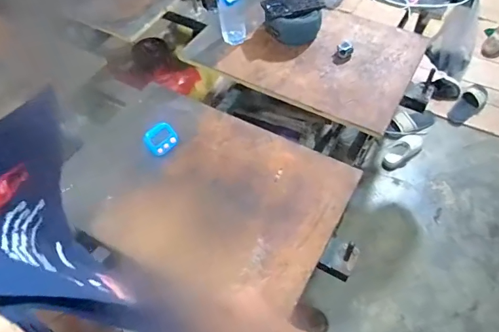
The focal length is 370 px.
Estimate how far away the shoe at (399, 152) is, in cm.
180.0
